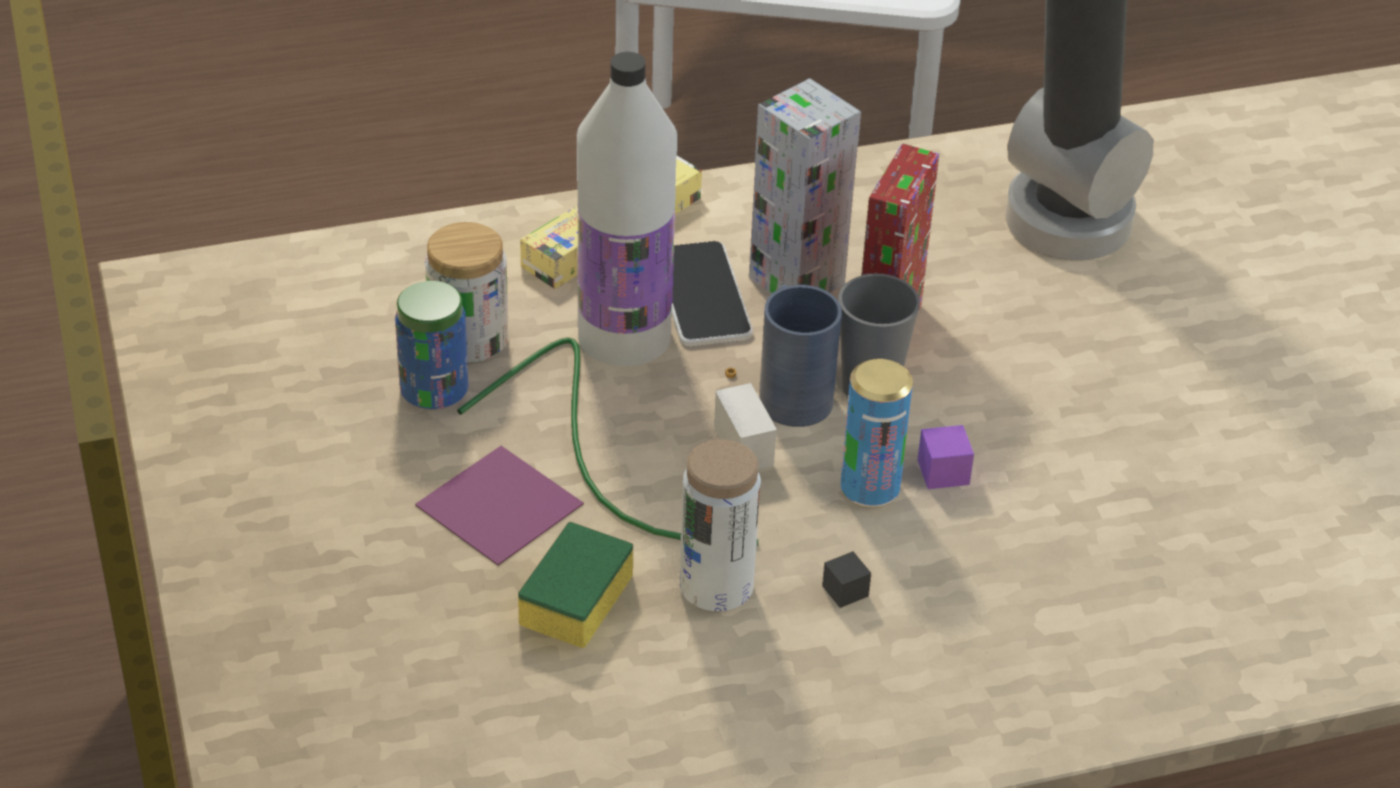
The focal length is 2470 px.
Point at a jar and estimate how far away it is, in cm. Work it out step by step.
Pixel: (719, 525)
Endpoints: (682, 523), (757, 526)
Size in pixels = √((757 − 682)² + (526 − 523)²) = 75 px
Actual size ≈ 6.1 cm
Depth = focal length × actual size / size in pixels = 2470 × 6.1 / 75 = 200.9 cm
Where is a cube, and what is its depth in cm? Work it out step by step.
Pixel: (945, 457)
Endpoints: (942, 427), (948, 486)
Size in pixels = √((948 − 942)² + (486 − 427)²) = 59 px
Actual size ≈ 5.3 cm
Depth = focal length × actual size / size in pixels = 2470 × 5.3 / 59 = 221.9 cm
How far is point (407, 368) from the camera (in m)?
2.213
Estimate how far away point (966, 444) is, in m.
2.176
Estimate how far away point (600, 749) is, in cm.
195.8
